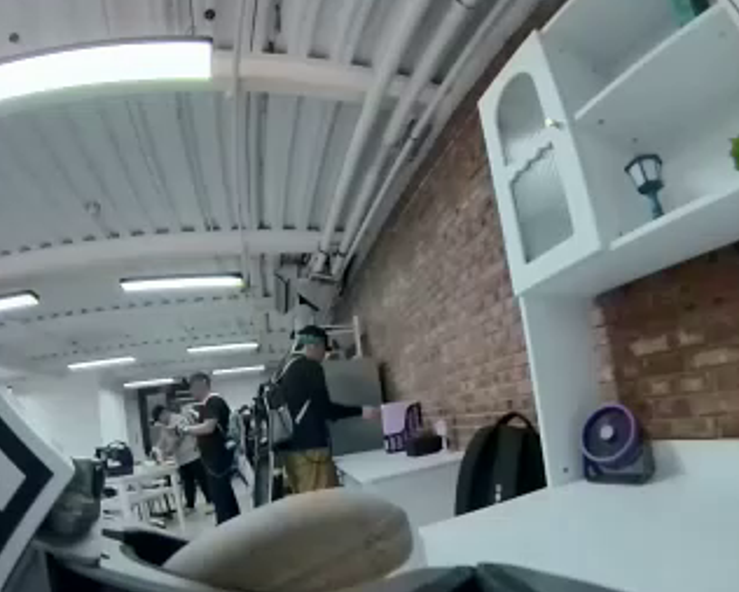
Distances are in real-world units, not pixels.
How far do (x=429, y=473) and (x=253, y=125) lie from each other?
94.39 inches

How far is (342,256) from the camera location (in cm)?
349.1

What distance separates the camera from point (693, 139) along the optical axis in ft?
1.93

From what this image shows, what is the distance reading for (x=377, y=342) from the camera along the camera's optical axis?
10.258 ft

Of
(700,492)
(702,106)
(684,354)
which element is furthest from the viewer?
(684,354)

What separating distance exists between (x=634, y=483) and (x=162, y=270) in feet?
15.05

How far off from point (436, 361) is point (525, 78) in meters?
1.53

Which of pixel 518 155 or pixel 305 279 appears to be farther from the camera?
pixel 305 279

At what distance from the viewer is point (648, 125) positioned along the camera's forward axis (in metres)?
0.64

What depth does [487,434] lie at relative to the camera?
0.98 meters

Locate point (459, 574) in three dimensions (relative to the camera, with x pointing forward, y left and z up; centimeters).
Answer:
(7.9, -2.2, -7.9)

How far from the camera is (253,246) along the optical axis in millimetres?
3611

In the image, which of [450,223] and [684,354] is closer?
[684,354]

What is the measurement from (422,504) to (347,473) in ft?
1.45

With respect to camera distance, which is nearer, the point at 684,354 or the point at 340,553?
the point at 340,553

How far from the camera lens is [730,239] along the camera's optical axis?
1.590ft

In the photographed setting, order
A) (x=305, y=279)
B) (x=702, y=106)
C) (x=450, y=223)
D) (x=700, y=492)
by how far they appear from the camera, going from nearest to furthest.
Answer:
(x=700, y=492) → (x=702, y=106) → (x=450, y=223) → (x=305, y=279)

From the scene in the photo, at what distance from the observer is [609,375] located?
85.8cm

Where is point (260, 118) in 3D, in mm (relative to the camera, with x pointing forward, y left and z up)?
(2365, 735, 1159)

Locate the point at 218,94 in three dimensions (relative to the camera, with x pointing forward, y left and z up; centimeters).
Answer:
(214.9, 94.7, 122.5)

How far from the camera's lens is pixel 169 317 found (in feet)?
15.02

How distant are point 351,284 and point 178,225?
1.82m

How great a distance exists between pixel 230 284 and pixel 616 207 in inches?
136.50
